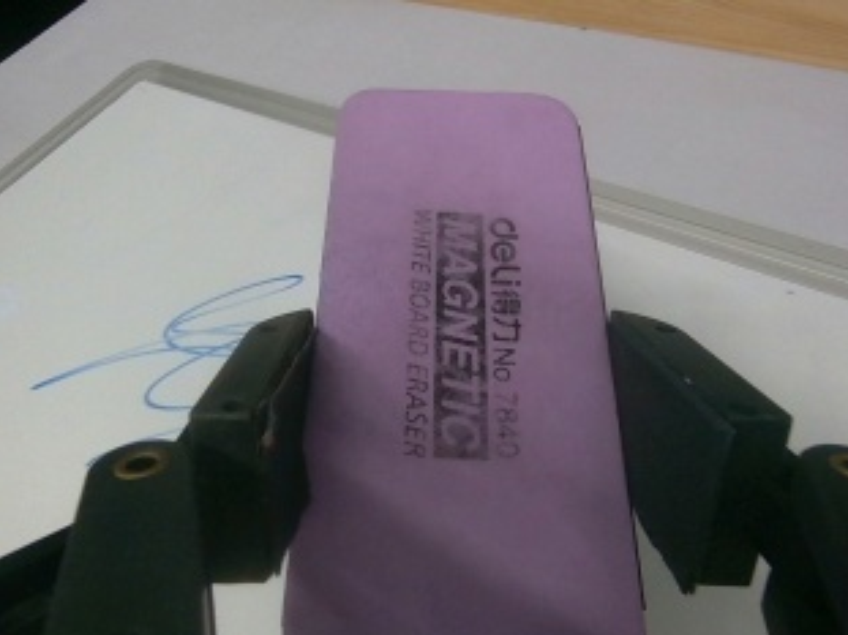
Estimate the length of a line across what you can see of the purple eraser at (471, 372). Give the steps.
Actual size ≈ 4.6 cm
Opposite edges: (314, 372), (609, 372)
Apparent size = 609 − 314 = 295 px
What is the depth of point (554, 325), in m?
0.095
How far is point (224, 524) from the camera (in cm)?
7.2
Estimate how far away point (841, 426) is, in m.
0.157
